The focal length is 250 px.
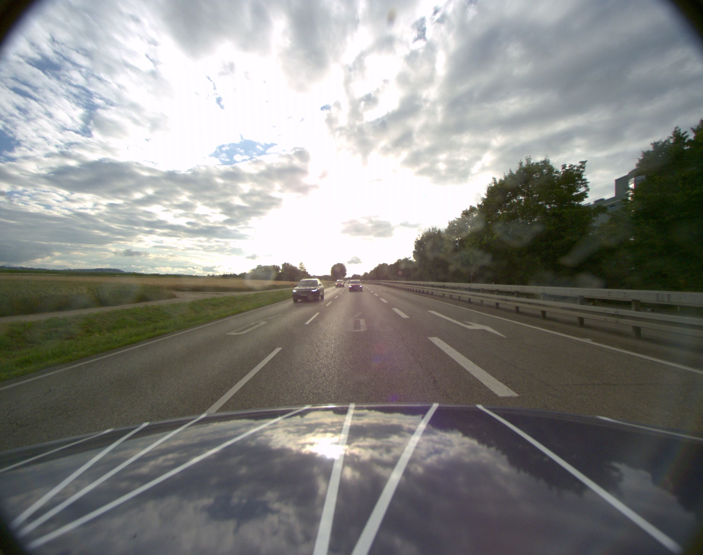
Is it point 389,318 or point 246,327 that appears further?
point 389,318

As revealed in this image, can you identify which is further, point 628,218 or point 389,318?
point 628,218

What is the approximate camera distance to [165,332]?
27.9 feet

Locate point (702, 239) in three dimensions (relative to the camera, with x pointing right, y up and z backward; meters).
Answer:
(19.74, 2.28, -13.94)

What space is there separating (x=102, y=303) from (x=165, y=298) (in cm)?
466

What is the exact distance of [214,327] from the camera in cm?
917

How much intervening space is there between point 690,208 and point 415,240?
46.7 m

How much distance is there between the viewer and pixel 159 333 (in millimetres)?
8206

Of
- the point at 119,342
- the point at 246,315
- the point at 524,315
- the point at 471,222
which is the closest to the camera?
the point at 119,342

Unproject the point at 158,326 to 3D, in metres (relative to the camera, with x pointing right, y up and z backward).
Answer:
(-8.26, -1.99, -10.49)

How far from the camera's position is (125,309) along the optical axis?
44.3 feet

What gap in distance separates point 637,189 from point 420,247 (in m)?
42.7

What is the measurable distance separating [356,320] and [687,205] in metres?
17.2

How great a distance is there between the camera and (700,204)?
1167cm

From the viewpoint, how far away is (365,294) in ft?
82.8

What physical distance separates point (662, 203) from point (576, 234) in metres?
6.50

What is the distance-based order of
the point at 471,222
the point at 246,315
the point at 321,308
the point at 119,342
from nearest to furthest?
1. the point at 119,342
2. the point at 246,315
3. the point at 321,308
4. the point at 471,222

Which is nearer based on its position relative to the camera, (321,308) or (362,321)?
(362,321)

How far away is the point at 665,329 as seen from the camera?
4532 mm

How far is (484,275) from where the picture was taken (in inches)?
1377

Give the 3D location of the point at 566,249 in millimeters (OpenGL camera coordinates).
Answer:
(17774, 2574, -20580)

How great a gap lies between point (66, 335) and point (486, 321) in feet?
47.7

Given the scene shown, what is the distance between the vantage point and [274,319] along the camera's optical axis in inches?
422
